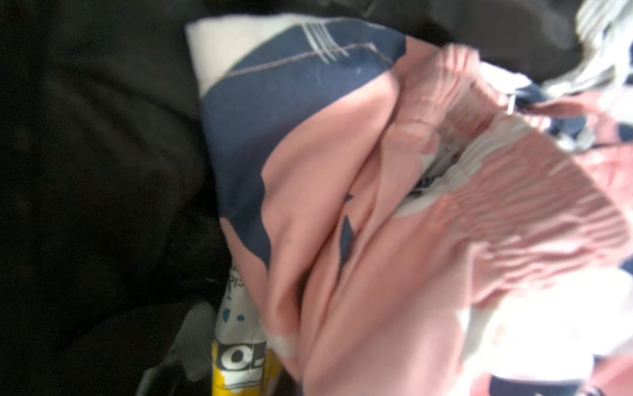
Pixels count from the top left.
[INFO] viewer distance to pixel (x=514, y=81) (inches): 3.7
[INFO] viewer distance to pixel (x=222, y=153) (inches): 2.9
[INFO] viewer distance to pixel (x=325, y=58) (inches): 2.9
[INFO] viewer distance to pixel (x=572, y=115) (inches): 3.6
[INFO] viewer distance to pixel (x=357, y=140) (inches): 3.0
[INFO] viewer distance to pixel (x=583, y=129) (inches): 3.7
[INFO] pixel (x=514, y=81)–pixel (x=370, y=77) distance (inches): 2.4
